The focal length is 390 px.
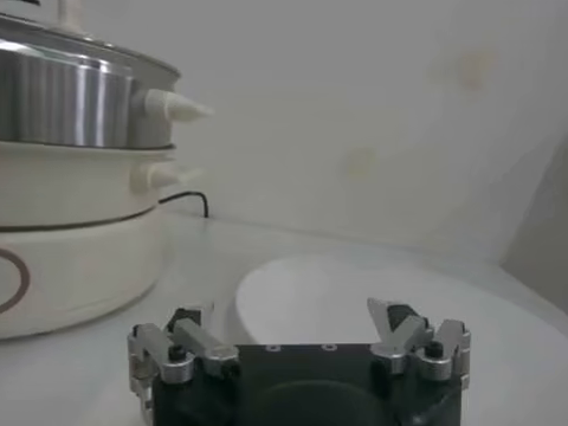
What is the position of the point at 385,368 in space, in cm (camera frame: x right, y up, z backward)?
(3.9, -6.0, -15.0)

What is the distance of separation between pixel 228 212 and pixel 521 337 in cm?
48.9

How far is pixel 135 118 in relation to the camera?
12.42 inches

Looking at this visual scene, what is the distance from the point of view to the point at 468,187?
69.6 centimetres

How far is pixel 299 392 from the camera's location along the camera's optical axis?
0.441ft

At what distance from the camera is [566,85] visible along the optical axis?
0.66 metres

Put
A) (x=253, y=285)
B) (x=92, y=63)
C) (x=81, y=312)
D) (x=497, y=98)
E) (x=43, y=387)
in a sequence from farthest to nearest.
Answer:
(x=497, y=98) > (x=253, y=285) > (x=81, y=312) > (x=92, y=63) > (x=43, y=387)

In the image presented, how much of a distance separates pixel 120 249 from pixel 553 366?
0.38 meters

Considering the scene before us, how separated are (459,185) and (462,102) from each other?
0.464ft

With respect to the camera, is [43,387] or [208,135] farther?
[208,135]

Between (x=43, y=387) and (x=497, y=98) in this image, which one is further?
(x=497, y=98)

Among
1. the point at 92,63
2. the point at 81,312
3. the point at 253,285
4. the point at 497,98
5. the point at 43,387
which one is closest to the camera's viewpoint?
the point at 43,387

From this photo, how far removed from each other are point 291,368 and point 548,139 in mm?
717

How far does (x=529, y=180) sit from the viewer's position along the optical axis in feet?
2.26

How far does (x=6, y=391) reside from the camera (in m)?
0.24

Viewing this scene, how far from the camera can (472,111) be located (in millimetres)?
671

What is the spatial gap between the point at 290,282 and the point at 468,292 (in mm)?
210

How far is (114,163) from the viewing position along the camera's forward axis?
0.30 m

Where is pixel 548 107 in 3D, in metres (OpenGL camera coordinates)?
(0.446, 0.179, -0.666)

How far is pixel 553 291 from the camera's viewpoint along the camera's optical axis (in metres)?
0.73

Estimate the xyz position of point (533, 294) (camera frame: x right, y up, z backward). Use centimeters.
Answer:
(36.2, -11.8, -56.9)

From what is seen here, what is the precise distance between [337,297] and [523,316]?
19.1 cm
